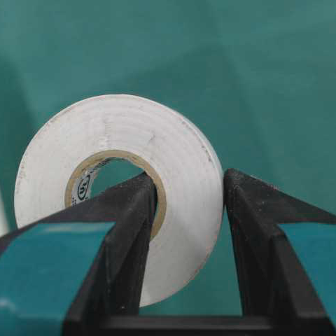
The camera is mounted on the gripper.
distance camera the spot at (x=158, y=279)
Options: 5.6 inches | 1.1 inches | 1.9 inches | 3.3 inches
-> 5.6 inches
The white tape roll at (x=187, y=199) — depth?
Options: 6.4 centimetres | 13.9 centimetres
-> 13.9 centimetres
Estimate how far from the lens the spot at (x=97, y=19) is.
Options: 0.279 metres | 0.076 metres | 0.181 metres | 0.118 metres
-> 0.279 metres
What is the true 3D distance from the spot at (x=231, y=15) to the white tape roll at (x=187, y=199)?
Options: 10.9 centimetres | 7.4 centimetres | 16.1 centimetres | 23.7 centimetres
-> 16.1 centimetres
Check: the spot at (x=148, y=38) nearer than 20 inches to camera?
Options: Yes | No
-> Yes
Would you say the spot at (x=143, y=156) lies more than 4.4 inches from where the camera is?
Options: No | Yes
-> Yes
